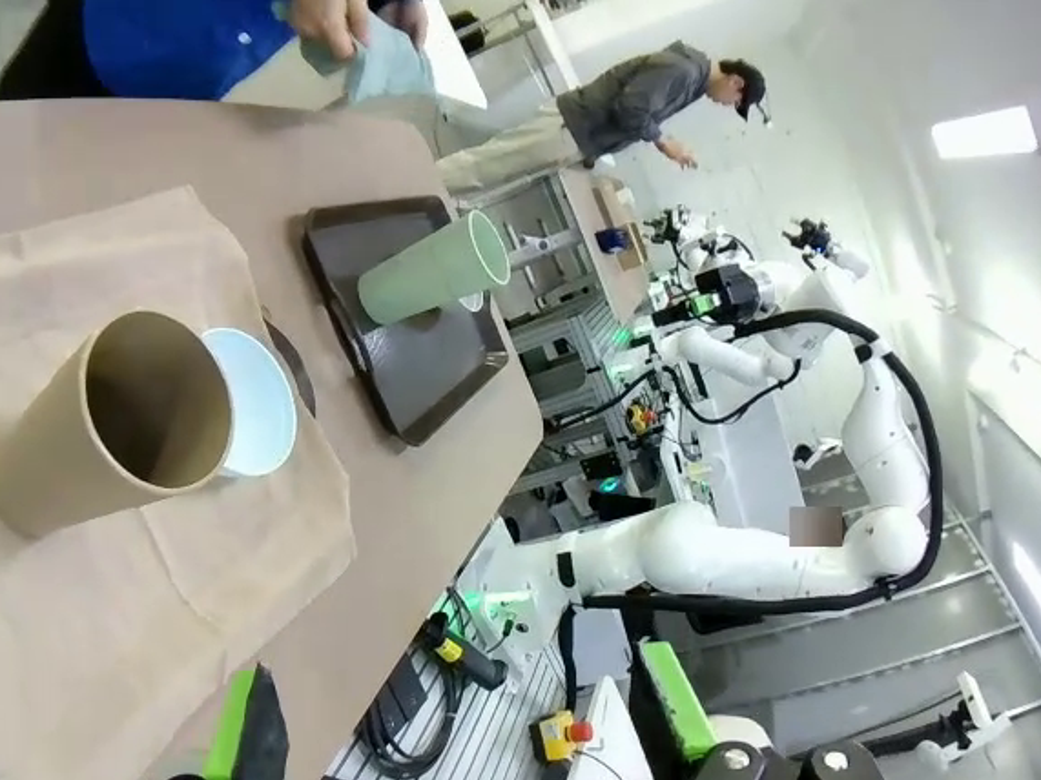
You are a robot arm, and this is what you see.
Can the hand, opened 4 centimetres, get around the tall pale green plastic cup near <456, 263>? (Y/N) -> N
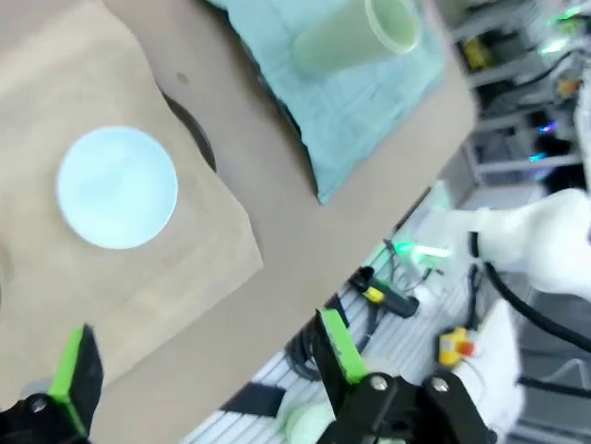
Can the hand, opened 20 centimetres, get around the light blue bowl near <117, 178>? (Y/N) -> Y
